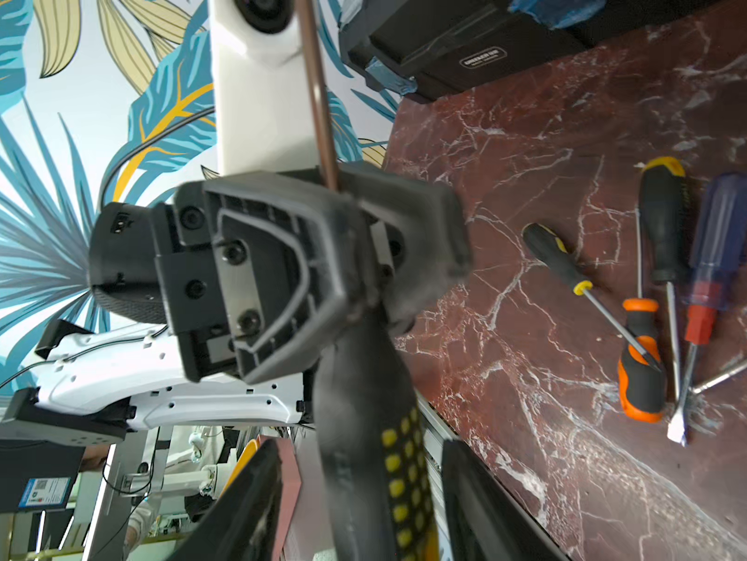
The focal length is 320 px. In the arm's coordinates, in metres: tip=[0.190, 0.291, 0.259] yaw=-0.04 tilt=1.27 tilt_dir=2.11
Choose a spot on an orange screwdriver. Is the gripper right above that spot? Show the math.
Orange screwdriver: pixel (643, 380)
Going straight down, the gripper lands at: (696, 453)
Gap right in the image ~ -0.005 m
Gap up in the image ~ 0.041 m
Image right, in the arm's axes = (cos(yaw), sin(yaw)) = (cos(-0.04), sin(-0.04)) = (0.999, -0.040)
Image up, in the arm's axes = (-sin(yaw), cos(yaw)) = (0.040, 0.999)
Move = gap right * image right + gap up * image up = -0.005 * (0.999, -0.040) + 0.041 * (0.040, 0.999) = (-0.003, 0.041) m
Target = tip + move = (0.190, 0.291) + (-0.003, 0.041) = (0.187, 0.332) m
Length of the move = sqrt((-0.003)**2 + 0.041**2) = 0.041 m
Lined up (within 0.02 m)? 0.041 >= 0.02, so no
